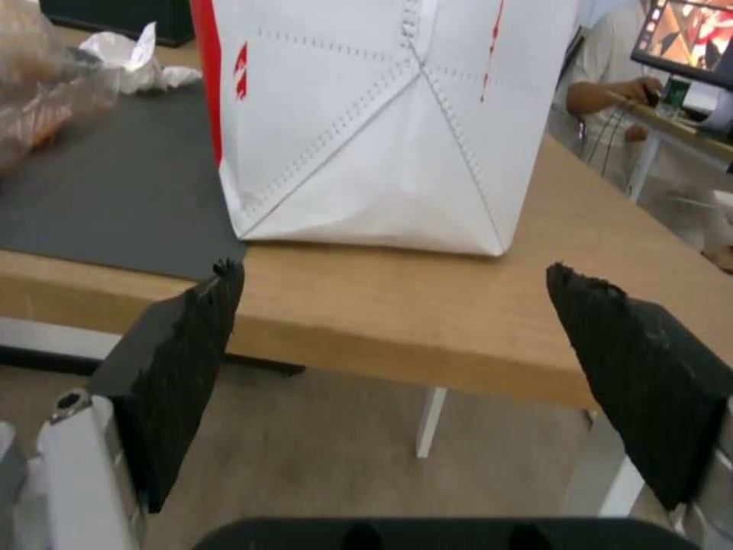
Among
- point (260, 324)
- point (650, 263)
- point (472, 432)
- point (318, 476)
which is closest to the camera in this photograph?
point (260, 324)

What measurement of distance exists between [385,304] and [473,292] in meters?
0.062

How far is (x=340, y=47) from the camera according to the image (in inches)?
8.18

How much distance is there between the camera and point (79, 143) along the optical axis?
1.038 ft

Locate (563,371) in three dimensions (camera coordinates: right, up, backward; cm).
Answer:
(10.3, -3.8, -19.8)

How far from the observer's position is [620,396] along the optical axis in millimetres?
94

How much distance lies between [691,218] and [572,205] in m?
1.283

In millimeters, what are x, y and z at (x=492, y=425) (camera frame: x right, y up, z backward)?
(432, -388, -1297)

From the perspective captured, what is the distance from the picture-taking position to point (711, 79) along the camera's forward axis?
0.924m

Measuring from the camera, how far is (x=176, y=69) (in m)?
0.469

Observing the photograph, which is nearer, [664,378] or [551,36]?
[664,378]

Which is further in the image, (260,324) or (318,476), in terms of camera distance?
(318,476)

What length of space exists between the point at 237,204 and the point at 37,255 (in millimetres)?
107

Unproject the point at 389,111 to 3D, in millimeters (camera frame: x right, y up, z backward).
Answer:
(12, 73, -221)

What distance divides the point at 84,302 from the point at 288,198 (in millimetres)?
116

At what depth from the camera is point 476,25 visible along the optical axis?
21.1 cm

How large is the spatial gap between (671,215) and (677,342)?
155.1cm

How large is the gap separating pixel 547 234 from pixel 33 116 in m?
0.416

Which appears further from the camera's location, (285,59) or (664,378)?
(285,59)

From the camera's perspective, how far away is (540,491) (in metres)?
1.148

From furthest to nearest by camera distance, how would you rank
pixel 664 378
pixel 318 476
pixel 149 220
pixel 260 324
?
pixel 318 476 → pixel 149 220 → pixel 260 324 → pixel 664 378

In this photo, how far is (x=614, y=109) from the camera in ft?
4.808

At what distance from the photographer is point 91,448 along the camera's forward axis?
0.066 metres
